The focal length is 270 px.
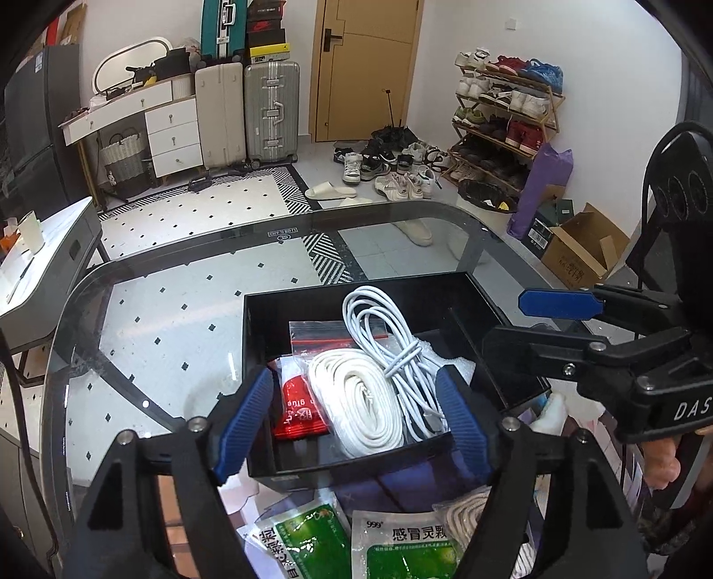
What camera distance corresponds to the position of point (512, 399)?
0.167m

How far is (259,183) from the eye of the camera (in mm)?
1421

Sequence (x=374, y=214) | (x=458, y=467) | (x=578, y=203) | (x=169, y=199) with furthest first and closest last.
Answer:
(x=169, y=199), (x=578, y=203), (x=374, y=214), (x=458, y=467)

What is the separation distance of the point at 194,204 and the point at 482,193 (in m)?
1.426

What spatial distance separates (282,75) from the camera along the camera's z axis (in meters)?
1.190

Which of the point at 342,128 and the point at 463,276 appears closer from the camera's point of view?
the point at 463,276

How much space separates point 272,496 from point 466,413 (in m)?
0.149

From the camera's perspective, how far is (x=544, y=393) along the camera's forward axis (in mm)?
133

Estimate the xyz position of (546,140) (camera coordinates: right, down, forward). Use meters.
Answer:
(0.997, -0.810, 0.994)

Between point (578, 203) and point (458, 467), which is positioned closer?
point (458, 467)

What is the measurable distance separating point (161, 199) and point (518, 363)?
182.1cm

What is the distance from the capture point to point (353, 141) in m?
2.159

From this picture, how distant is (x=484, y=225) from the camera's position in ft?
1.423

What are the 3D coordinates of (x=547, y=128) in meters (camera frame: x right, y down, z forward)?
(1.051, -0.919, 1.002)

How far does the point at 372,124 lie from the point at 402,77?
1.826 feet

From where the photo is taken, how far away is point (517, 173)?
4.141 feet

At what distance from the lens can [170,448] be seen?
2.28 inches

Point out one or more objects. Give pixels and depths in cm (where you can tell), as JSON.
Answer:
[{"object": "flat white cord coil", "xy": [356, 401]}, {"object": "black box", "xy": [263, 321], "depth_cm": 18.4}]
